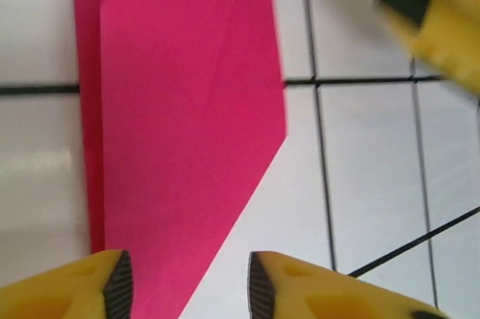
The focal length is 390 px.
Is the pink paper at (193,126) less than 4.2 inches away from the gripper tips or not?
Yes
